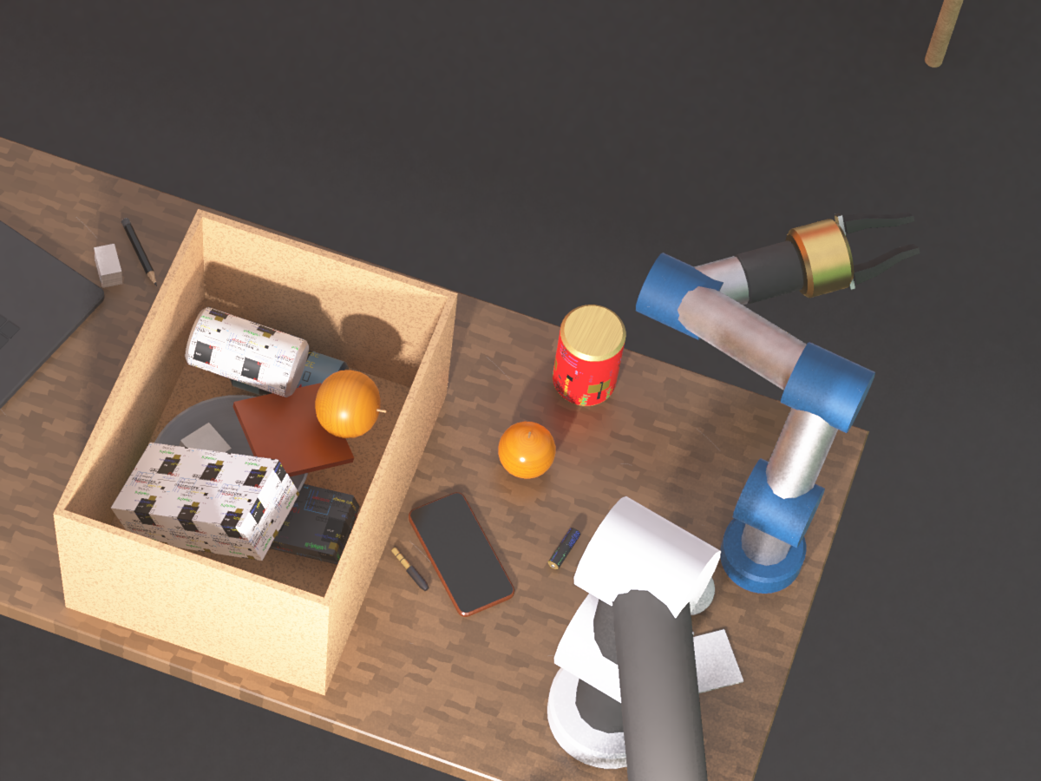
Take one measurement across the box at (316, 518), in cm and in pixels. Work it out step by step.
True size: about 7.8 cm
Opposite edges: (304, 556), (327, 489)
Size in the image = sqrt((327 - 304)^2 + (556 - 489)^2) = 71 px
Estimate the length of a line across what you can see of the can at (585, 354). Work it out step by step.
True size: about 7.2 cm
Opposite edges: (557, 350), (620, 361)
Size in the image = sqrt((620 - 557)^2 + (361 - 350)^2) = 64 px
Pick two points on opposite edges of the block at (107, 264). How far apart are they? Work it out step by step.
True size: about 4.6 cm
Opposite edges: (103, 246), (113, 285)
Size in the image = sqrt((113 - 103)^2 + (285 - 246)^2) = 40 px
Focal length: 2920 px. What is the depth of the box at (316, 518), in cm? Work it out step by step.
Distance = focal length * true size / size in the image = 2920 * 7.8 / 71 = 320.8 cm
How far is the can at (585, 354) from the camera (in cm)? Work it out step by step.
Distance = focal length * true size / size in the image = 2920 * 7.2 / 64 = 328.5 cm
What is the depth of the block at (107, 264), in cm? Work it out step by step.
Distance = focal length * true size / size in the image = 2920 * 4.6 / 40 = 335.8 cm
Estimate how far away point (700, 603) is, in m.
3.197
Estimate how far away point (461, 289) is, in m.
4.356
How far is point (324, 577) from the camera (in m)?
3.220
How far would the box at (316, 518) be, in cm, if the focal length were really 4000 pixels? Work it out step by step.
Distance = focal length * true size / size in the image = 4000 * 7.8 / 71 = 439.4 cm
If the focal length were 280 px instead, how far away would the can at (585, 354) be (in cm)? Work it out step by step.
Distance = focal length * true size / size in the image = 280 * 7.2 / 64 = 31.5 cm
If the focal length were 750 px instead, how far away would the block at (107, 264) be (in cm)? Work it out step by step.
Distance = focal length * true size / size in the image = 750 * 4.6 / 40 = 86.2 cm
